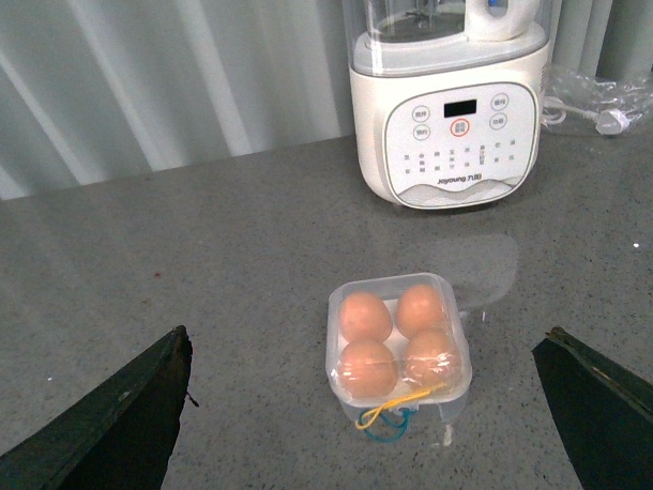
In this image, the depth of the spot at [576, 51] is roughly 64 cm.
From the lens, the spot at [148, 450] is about 8 cm away.
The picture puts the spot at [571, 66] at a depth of 64 cm.
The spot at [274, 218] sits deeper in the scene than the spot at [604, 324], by 21 cm.
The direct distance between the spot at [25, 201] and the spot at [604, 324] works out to 88 cm.
